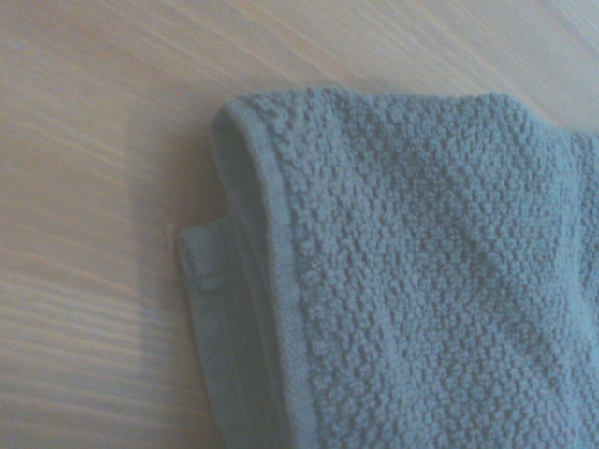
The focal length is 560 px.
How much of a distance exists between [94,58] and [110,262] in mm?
47

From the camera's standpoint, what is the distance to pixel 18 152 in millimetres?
118

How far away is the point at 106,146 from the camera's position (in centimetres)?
13.0

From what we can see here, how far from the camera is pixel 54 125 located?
0.406ft

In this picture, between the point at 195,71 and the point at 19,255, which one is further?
the point at 195,71

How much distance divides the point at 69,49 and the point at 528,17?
0.708 ft

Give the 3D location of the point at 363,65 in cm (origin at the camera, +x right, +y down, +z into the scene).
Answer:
(2.2, -5.4, 18.4)

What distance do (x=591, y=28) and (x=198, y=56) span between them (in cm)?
25.2

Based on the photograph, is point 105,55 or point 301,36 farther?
point 301,36

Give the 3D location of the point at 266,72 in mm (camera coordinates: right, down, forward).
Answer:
(-9, -45, 159)

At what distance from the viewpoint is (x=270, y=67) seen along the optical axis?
161 millimetres

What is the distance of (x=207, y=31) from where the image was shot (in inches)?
5.88

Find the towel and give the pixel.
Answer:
(421, 282)

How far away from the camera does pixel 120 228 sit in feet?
0.424

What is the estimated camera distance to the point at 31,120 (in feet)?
0.396

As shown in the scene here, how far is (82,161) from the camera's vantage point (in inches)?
4.97

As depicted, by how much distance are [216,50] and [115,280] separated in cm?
6.6

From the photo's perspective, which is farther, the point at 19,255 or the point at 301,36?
the point at 301,36
